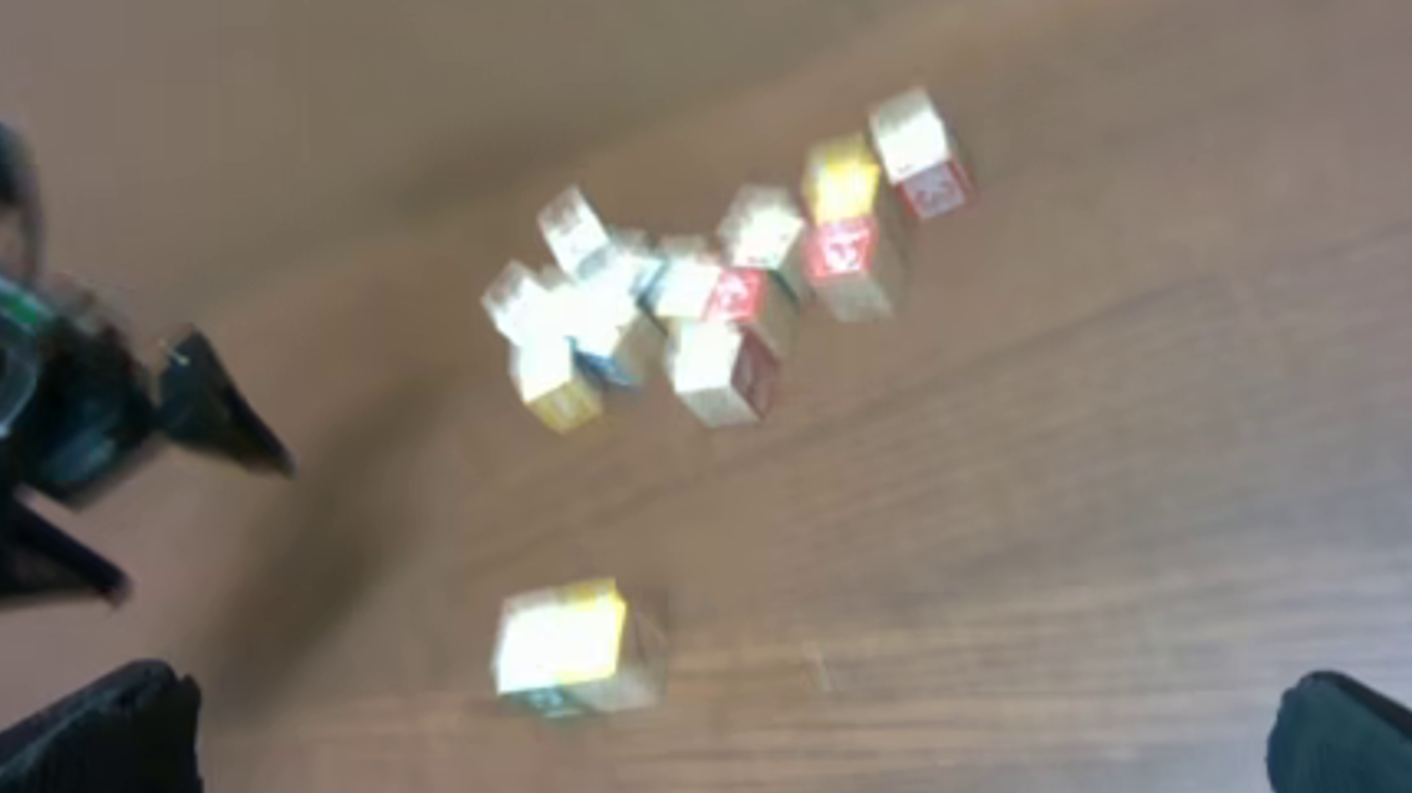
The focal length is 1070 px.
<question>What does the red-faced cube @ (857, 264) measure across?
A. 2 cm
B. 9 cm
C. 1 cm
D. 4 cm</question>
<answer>D</answer>
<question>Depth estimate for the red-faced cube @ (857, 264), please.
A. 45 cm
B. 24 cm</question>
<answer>A</answer>
